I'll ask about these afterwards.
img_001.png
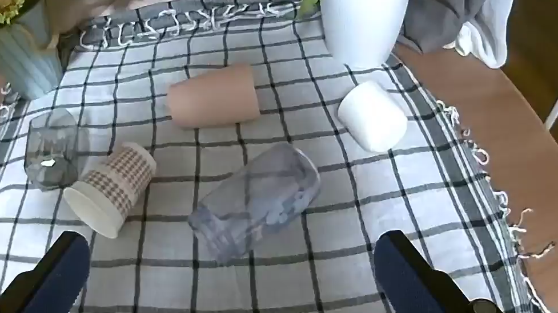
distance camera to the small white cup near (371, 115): 36.6 cm.
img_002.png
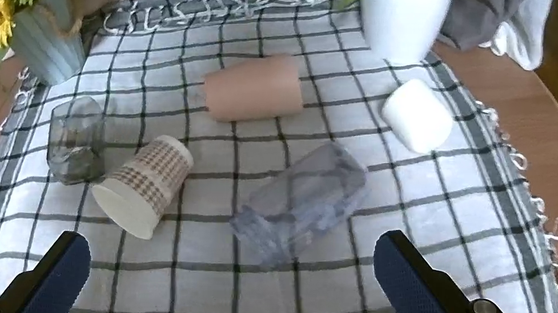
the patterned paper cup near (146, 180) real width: 6.0 cm.
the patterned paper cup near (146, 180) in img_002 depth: 31.8 cm.
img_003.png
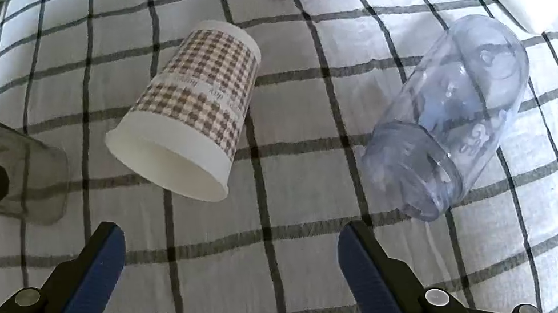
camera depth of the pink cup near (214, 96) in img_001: 41.3 cm.
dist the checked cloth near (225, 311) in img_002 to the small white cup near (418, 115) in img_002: 27.4 cm.
